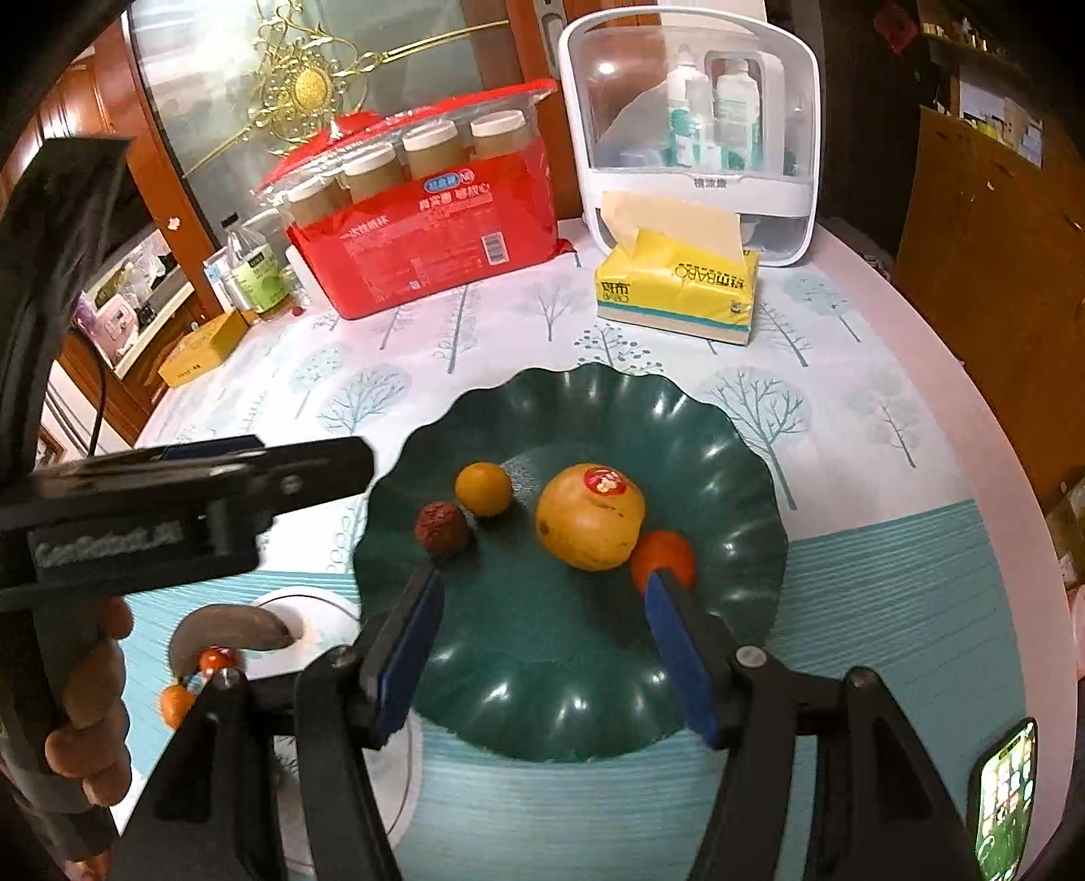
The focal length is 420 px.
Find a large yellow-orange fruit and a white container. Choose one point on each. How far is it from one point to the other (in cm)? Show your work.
Large yellow-orange fruit: pixel (589, 515), depth: about 17.8 cm
White container: pixel (608, 127), depth: about 30.6 cm
Offset across the image: about 36.2 cm
Depth offset = 30.6 - 17.8 = 12.8 cm
Distance = sqrt(offset across the image^2 + depth offset^2) = sqrt(36.2^2 + 12.8^2) = 38.4 cm
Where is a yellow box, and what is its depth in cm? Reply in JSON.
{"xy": [209, 343], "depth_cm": 46.5}
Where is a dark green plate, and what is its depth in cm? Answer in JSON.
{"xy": [544, 662], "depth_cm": 19.1}
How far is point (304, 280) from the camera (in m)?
0.472
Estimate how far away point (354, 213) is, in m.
0.328
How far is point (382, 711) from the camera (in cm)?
6.7
